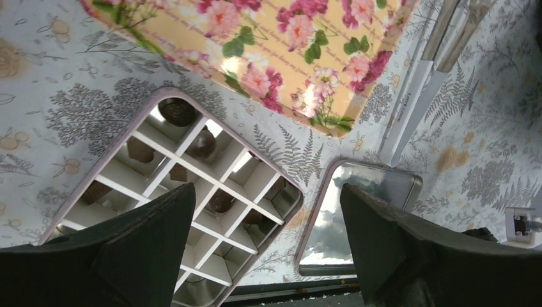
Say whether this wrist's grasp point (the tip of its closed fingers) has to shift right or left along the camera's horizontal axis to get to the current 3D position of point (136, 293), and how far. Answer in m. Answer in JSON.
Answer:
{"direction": "left", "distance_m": 0.040}

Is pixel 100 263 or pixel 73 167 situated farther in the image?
pixel 73 167

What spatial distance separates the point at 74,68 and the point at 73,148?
71 millimetres

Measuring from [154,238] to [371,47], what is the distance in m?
0.322

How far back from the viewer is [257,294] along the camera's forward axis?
40.5 centimetres

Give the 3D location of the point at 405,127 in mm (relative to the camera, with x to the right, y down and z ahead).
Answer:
(177, -38, 364)

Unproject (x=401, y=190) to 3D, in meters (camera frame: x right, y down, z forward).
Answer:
(0.208, 0.054, 0.441)

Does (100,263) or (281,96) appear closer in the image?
(100,263)

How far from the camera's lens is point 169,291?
0.369 ft

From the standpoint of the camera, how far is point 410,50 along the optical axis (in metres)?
0.354

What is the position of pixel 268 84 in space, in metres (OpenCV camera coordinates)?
(-0.005, -0.077, 0.294)

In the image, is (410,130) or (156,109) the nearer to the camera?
(156,109)

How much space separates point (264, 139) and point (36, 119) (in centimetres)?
21.0

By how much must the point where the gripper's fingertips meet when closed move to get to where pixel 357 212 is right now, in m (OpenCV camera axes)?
(0.040, 0.006, -0.026)

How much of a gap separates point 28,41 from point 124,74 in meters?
0.068

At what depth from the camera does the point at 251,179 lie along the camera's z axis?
0.312 meters

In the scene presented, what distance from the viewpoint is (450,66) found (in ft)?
1.154

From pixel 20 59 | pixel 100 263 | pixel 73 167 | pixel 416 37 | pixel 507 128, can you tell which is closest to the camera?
pixel 100 263

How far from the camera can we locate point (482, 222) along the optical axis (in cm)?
58.1

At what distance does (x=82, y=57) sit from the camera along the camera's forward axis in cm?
22.7

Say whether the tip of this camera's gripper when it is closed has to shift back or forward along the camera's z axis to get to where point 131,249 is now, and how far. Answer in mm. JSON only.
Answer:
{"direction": "back", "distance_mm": 67}

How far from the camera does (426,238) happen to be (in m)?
0.076

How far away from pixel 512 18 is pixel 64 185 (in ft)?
2.029

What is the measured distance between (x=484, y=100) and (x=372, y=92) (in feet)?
0.776

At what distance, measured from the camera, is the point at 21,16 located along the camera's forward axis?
206mm

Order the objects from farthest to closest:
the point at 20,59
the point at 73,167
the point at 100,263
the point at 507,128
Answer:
the point at 507,128, the point at 73,167, the point at 20,59, the point at 100,263

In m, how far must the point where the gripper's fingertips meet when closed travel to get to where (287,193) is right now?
0.167
